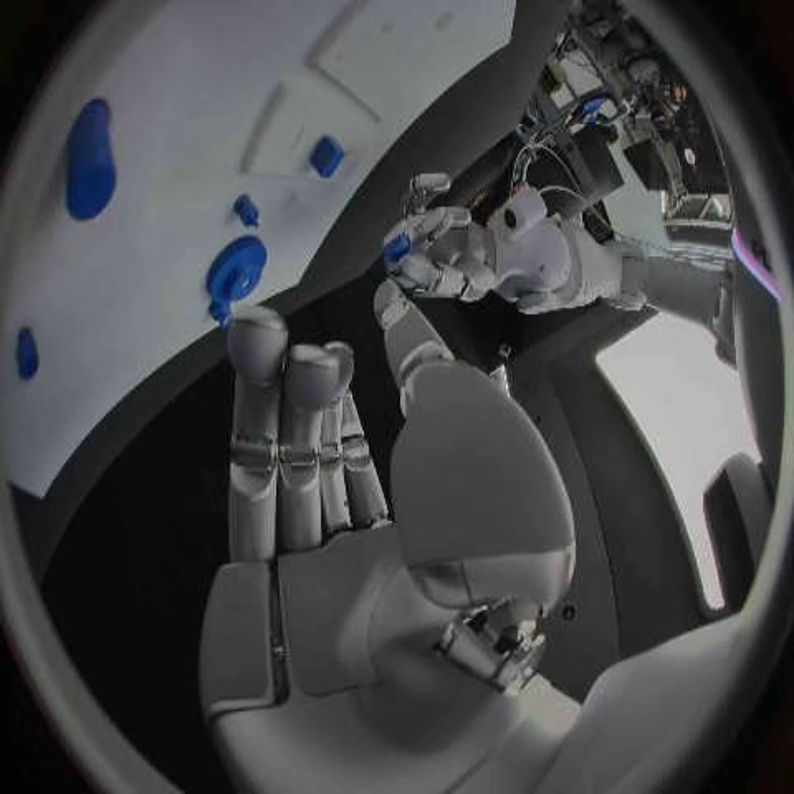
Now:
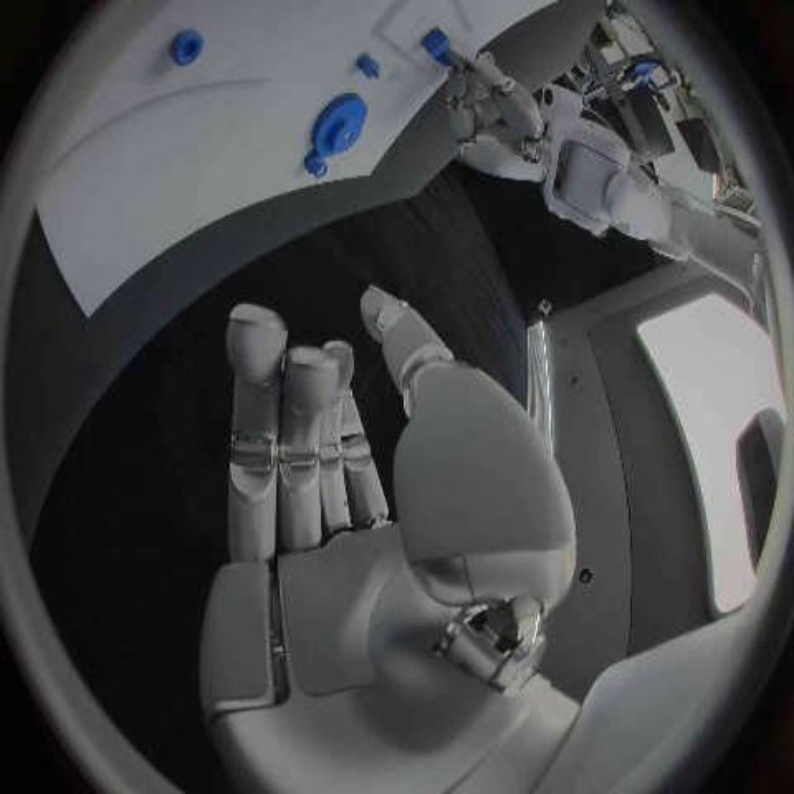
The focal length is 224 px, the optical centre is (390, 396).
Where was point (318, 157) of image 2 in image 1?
[221, 307]
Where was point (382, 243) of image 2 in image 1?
[336, 318]
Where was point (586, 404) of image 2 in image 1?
[552, 440]
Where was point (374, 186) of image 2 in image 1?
[308, 288]
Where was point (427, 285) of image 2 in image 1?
[383, 354]
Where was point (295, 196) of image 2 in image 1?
[212, 333]
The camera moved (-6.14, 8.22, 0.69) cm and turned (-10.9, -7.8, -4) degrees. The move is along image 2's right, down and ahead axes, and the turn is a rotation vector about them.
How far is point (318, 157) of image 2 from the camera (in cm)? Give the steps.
Same point in image 1: (221, 307)
Lens distortion: too large to triangulate
Estimated depth ≈ 17.1 cm
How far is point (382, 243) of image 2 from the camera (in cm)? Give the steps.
Same point in image 1: (336, 318)
Lens distortion: too large to triangulate
Estimated depth ≈ 106.1 cm
